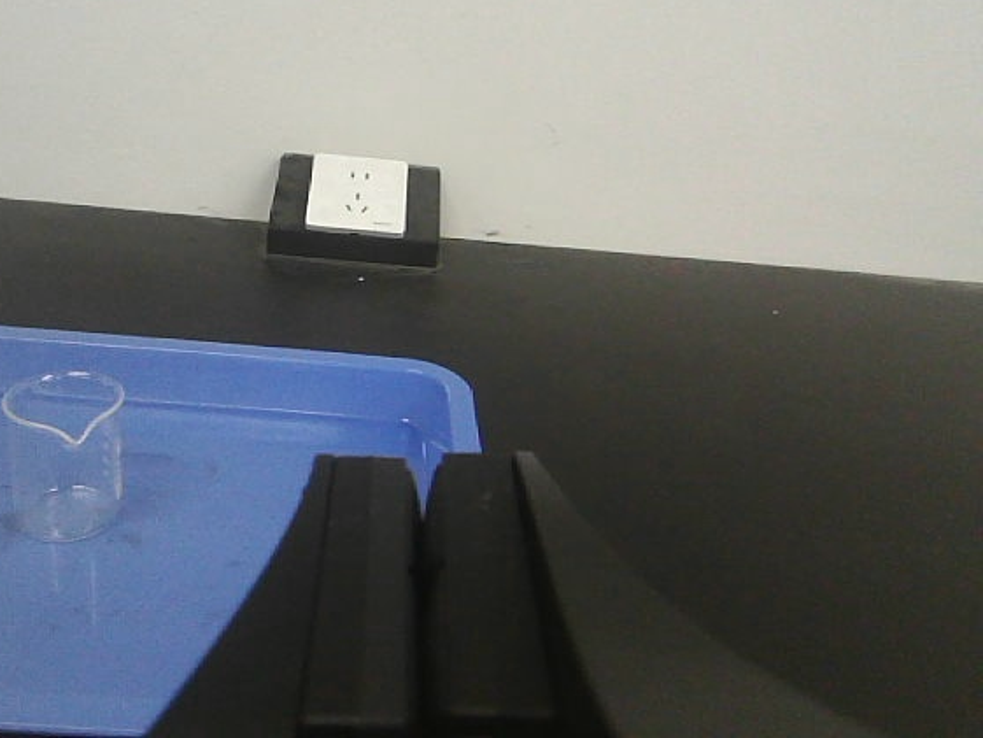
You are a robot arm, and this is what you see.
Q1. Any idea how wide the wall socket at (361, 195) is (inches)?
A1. 3.4 in

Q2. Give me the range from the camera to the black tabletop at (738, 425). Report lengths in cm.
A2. 55.6 cm

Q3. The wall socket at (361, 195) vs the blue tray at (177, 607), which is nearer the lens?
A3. the blue tray

